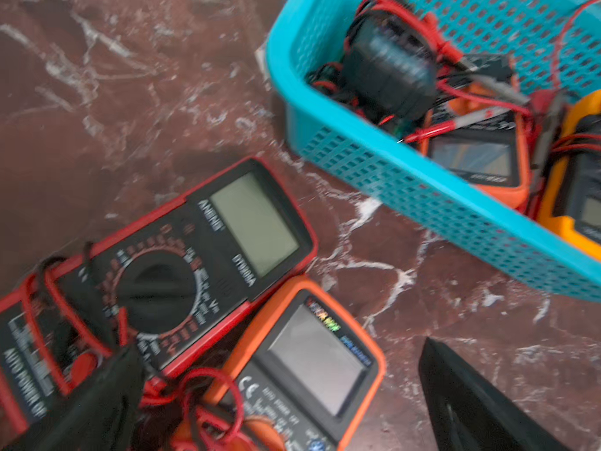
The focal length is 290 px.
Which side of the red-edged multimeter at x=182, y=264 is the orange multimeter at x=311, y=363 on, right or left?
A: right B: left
A
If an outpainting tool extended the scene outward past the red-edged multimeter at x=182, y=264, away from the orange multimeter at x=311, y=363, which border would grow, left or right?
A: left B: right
A
